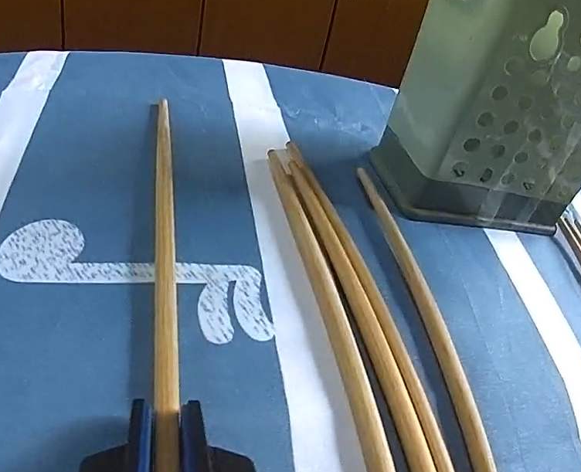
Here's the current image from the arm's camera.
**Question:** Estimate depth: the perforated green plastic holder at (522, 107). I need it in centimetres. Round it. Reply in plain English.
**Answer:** Looking through the camera, the perforated green plastic holder at (522, 107) is about 20 cm away.

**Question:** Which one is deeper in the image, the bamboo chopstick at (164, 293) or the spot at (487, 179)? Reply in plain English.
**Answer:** For the spot at (487, 179) versus the bamboo chopstick at (164, 293), the deeper object is the spot at (487, 179).

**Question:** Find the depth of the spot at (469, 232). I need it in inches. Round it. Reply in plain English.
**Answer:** The spot at (469, 232) sits 9 in from the camera.

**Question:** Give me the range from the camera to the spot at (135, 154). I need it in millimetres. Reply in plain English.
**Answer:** The camera is separated from the spot at (135, 154) by 210 mm.

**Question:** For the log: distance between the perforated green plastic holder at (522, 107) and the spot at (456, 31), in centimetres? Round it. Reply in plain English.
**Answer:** The direct distance between the perforated green plastic holder at (522, 107) and the spot at (456, 31) works out to 5 cm.

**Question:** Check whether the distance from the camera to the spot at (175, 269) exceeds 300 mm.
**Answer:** No

